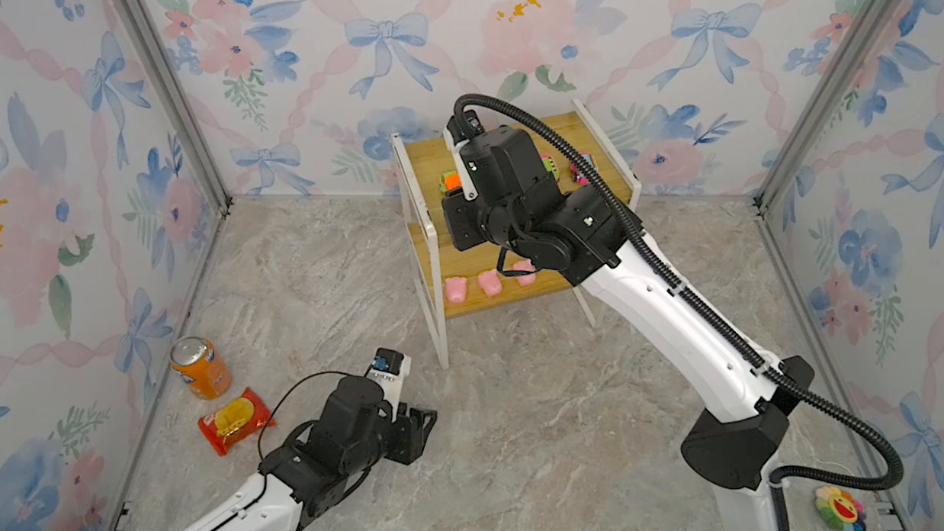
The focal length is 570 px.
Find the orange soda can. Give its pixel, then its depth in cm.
(200, 363), 86.7 cm
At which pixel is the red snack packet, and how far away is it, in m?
(240, 420), 0.881 m
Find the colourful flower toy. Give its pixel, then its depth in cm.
(846, 514), 81.1 cm
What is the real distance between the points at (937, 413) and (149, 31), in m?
1.35
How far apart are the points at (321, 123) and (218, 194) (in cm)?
30.0
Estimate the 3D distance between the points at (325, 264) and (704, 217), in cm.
78.6
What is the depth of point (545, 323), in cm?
103.7
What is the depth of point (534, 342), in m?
1.01
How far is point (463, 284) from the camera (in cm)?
86.6
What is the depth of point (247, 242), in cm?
115.7
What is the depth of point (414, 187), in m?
0.74
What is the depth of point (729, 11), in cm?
94.0
